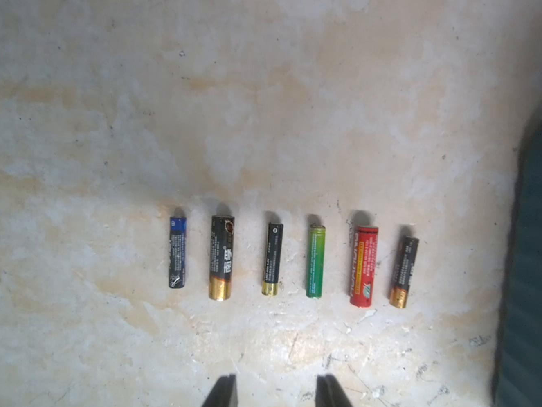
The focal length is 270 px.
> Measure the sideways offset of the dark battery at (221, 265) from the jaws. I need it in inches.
left 1.5
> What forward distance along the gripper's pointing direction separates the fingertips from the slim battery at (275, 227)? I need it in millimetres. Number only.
88
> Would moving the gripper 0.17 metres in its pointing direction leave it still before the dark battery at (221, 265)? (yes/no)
No
